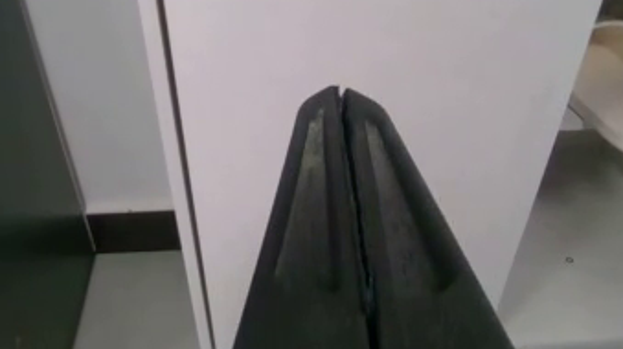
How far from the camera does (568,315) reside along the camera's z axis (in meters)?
0.60

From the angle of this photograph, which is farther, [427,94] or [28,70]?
[28,70]

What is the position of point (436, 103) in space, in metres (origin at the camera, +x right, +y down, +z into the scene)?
(0.076, -0.043, 0.374)

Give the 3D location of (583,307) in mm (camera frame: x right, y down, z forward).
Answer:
(260, 127, 602)

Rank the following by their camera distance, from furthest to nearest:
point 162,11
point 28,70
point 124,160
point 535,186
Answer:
1. point 124,160
2. point 28,70
3. point 535,186
4. point 162,11

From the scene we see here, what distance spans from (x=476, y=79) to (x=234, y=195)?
17.2cm

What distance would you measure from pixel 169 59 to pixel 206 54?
0.02 m

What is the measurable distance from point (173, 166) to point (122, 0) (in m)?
0.28

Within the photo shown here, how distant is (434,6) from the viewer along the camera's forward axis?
0.33 metres

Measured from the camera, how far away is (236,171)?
39.6 centimetres

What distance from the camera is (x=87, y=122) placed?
681mm

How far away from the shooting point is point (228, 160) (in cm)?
38.9

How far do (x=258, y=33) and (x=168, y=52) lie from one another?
0.05 metres

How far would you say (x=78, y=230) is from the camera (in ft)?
2.39

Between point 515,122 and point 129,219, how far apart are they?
53.6 cm

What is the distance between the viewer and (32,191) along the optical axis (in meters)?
0.60

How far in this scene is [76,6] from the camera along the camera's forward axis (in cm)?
58.9

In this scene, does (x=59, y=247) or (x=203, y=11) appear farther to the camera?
(x=59, y=247)

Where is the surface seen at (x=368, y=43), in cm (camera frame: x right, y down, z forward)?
(3.2, -7.4, 34.2)

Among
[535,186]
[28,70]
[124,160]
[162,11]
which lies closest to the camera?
[162,11]

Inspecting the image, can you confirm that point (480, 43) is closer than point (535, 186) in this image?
Yes

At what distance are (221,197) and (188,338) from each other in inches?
14.57

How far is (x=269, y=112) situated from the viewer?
36.7 cm
